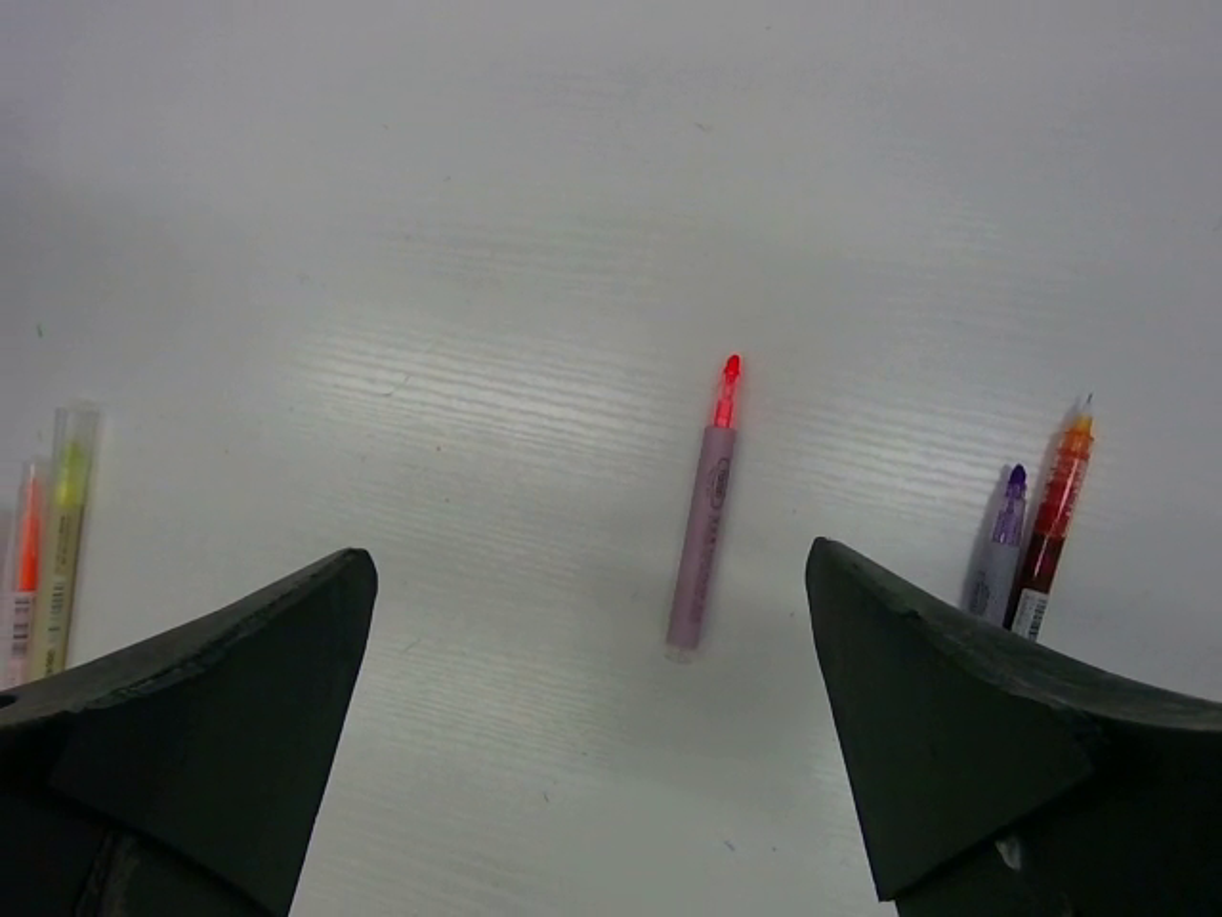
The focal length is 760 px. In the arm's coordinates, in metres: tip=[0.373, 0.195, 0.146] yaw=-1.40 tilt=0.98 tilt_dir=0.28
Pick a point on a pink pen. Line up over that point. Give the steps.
Pink pen: at (697, 562)
Spot straight below the gripper: (655, 550)
Offset right in the picture ~ 0.015 m
Offset up in the picture ~ -0.005 m
Picture right, in the arm's axes = (cos(yaw), sin(yaw)) = (cos(-1.40), sin(-1.40)) = (0.170, -0.985)
Picture up, in the arm's axes = (-sin(yaw), cos(yaw)) = (0.985, 0.170)
Move = offset right * picture right + offset up * picture up = 0.015 * (0.170, -0.985) + (-0.005) * (0.985, 0.170) = (-0.002, -0.016) m
New position = tip + move = (0.373, 0.195) + (-0.002, -0.016) = (0.371, 0.179) m
Length of the move = sqrt((-0.002)**2 + (-0.016)**2) = 0.016 m
Lined up already (within 0.02 m)? 0.016 < 0.02, so yes
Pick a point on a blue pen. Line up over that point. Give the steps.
Blue pen: at (999, 562)
Spot straight below the gripper: (655, 550)
Offset right in the picture ~ 0.112 m
Offset up in the picture ~ -0.005 m
Picture right, in the arm's axes = (cos(yaw), sin(yaw)) = (cos(-1.40), sin(-1.40)) = (0.170, -0.985)
Picture up, in the arm's axes = (-sin(yaw), cos(yaw)) = (0.985, 0.170)
Move = offset right * picture right + offset up * picture up = 0.112 * (0.170, -0.985) + (-0.005) * (0.985, 0.170) = (0.014, -0.111) m
New position = tip + move = (0.373, 0.195) + (0.014, -0.111) = (0.387, 0.084) m
Length of the move = sqrt(0.014**2 + (-0.111)**2) = 0.112 m
Lined up already (within 0.02 m)? 0.112 >= 0.02, so no
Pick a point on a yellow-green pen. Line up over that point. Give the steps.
Yellow-green pen: at (79, 419)
Spot straight below the gripper: (655, 550)
Offset right in the picture ~ -0.232 m
Offset up in the picture ~ 0.053 m
Picture right, in the arm's axes = (cos(yaw), sin(yaw)) = (cos(-1.40), sin(-1.40)) = (0.170, -0.985)
Picture up, in the arm's axes = (-sin(yaw), cos(yaw)) = (0.985, 0.170)
Move = offset right * picture right + offset up * picture up = -0.232 * (0.170, -0.985) + 0.053 * (0.985, 0.170) = (0.013, 0.238) m
New position = tip + move = (0.373, 0.195) + (0.013, 0.238) = (0.386, 0.433) m
Length of the move = sqrt(0.013**2 + 0.238**2) = 0.238 m
Lined up already (within 0.02 m)? 0.238 >= 0.02, so no
